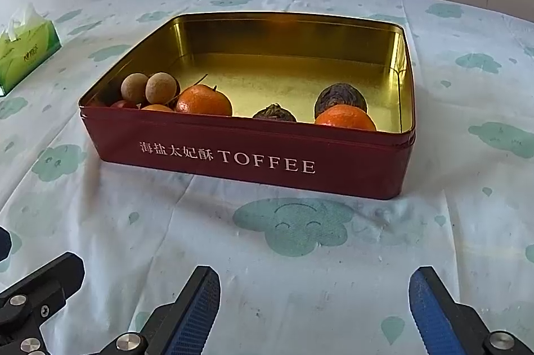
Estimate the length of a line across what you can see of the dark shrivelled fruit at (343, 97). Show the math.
Real span ≈ 3.5 cm
Edges: (315, 101), (363, 96)
Apparent span = sqrt((363 - 315)^2 + (101 - 96)^2) = 48 px
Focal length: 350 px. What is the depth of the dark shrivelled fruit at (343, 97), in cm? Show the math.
Distance from the camera = focal length * real span / apparent span = 350 * 3.5 / 48 = 25.5 cm
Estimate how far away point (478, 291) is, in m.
0.171
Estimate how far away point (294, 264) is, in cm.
18.3
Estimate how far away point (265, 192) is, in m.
0.218
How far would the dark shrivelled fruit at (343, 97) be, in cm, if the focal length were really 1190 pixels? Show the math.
Distance from the camera = focal length * real span / apparent span = 1190 * 3.5 / 48 = 86.8 cm
